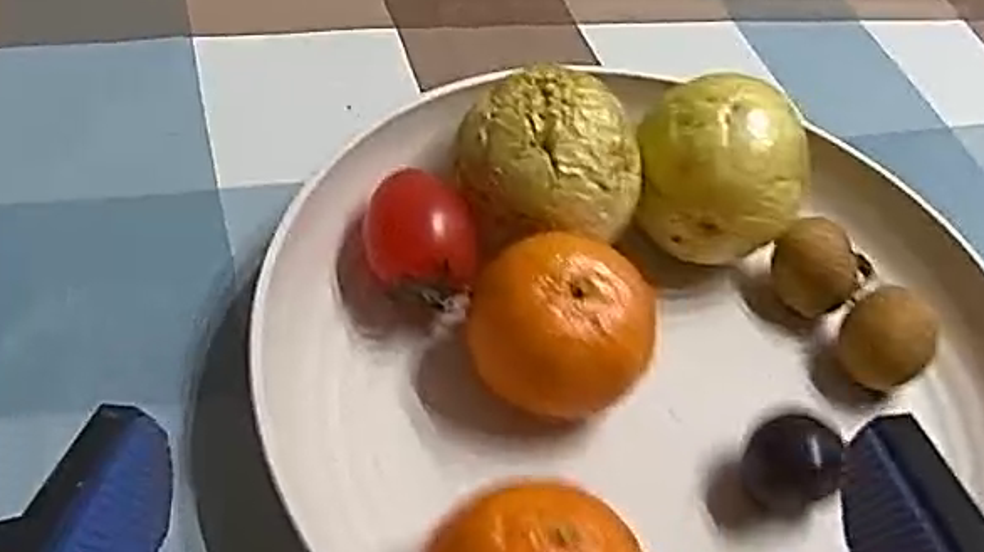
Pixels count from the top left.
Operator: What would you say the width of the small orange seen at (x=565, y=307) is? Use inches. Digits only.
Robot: 1.6
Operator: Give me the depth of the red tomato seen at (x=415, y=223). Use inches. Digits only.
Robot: 9.1
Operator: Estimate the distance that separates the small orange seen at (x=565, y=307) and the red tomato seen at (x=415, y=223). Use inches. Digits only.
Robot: 1.6
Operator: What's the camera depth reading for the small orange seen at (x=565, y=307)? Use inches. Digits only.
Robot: 8.3
